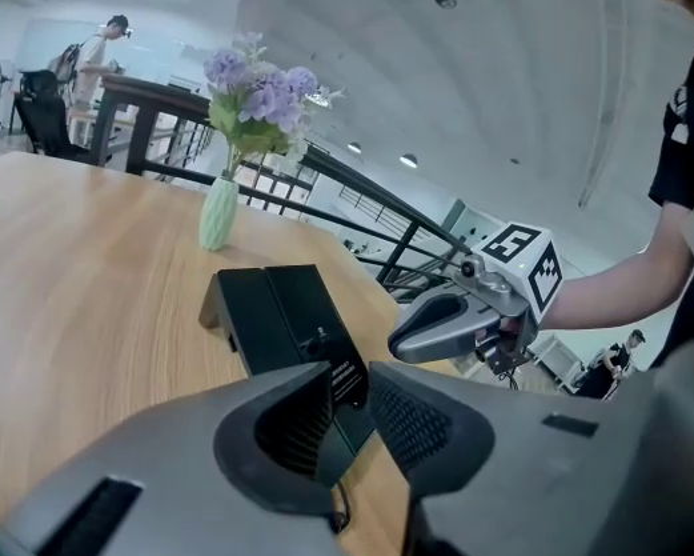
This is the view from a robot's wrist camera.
Comparing point (478, 132) and point (241, 354), the more distant object is point (478, 132).
From where the picture was taken, point (420, 127) is about 3.87 m away.
Point (390, 271) appears at a camera distance of 1.55 m.
